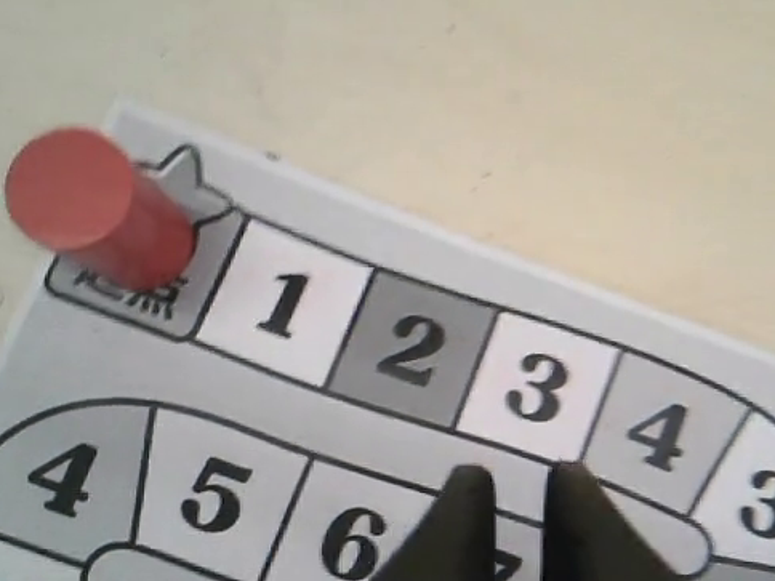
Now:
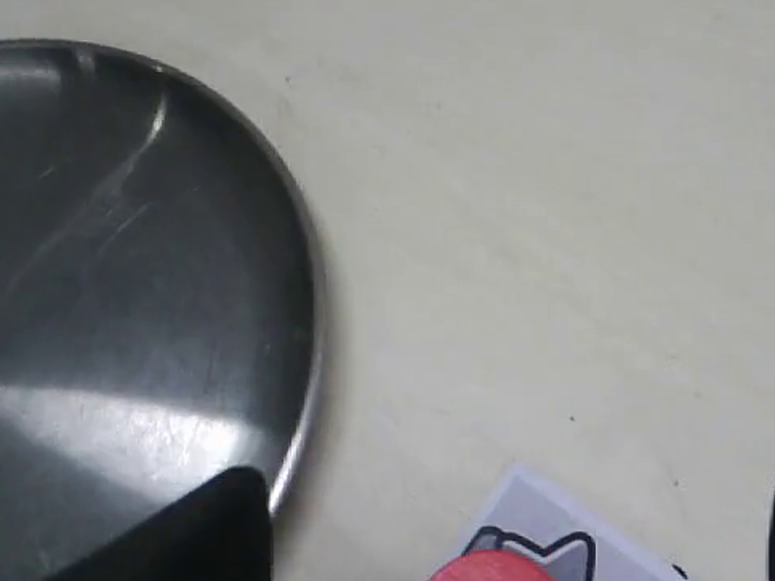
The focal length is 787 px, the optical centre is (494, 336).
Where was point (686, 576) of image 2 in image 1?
[277, 159]
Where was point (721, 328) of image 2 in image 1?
out of view
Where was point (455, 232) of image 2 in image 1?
out of view
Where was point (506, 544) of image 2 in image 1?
hidden
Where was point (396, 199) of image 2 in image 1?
out of view
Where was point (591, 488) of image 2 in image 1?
[190, 110]
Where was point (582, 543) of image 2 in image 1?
[189, 153]
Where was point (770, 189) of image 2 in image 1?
out of view
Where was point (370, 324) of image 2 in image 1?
out of view
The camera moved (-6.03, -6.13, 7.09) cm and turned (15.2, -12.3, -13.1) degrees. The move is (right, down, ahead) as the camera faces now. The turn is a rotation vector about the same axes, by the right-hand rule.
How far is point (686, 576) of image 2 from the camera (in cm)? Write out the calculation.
Same point in image 1: (277, 159)
Lens distortion: small
Without the rotation = (277, 159) rotated by (-15.2, 12.3, 13.1) degrees = (474, 349)
Shift in y = 349 - 576 = -227 px
Pixels from centre = 349 - 336 = 13 px
Depth = (focal length × move down - pixels from centre × move ahead) / shift = (787 × (-6.13) - 13 × 7.09) / (-227) = (-4824.31 - 92.17) / (-227) = -4916.48 / (-227) = 21.7 cm
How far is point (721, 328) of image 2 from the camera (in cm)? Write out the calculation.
Same point in image 1: out of view, so can't triangulate
Estimated depth ≈ 25.1 cm
